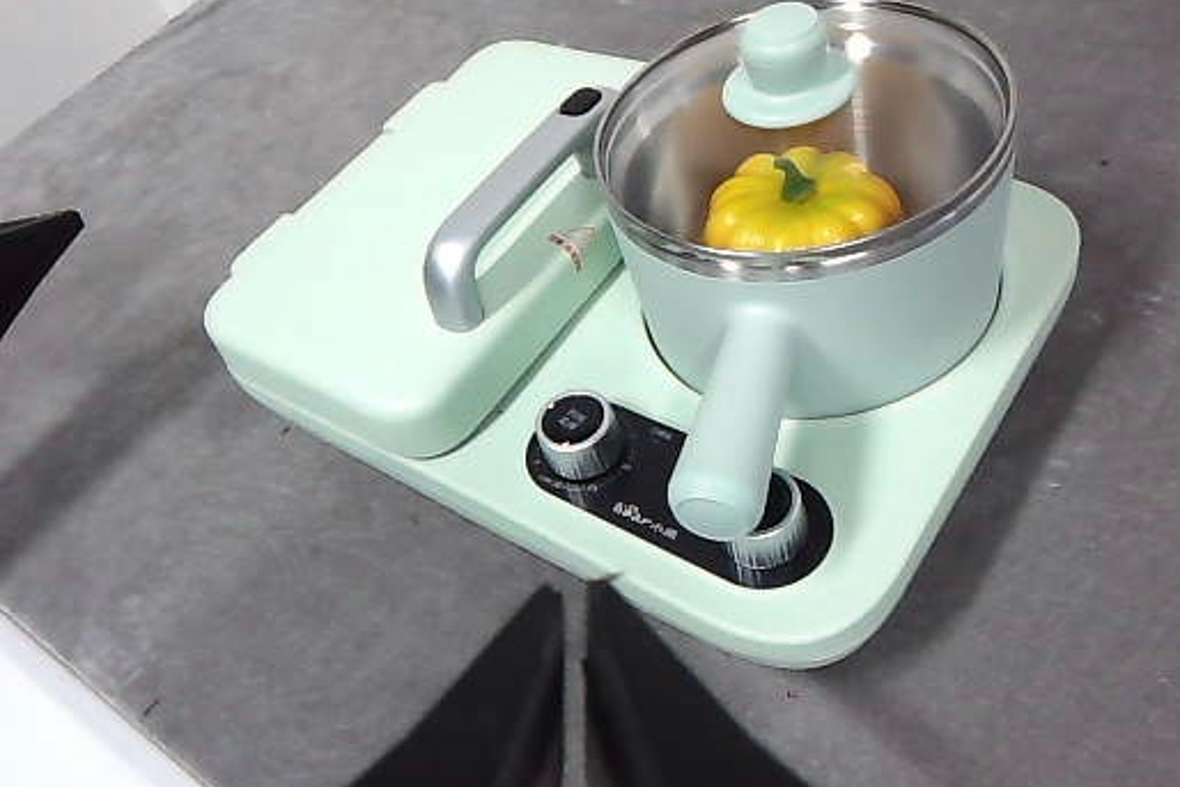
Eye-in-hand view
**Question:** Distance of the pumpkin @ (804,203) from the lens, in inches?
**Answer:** 16.5in

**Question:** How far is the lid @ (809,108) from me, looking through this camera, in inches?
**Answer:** 14.8in

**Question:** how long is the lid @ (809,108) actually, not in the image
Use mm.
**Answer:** 152mm

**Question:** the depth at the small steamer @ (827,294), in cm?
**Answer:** 36.1cm

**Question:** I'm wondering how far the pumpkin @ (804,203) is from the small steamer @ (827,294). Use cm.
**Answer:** 7.2cm

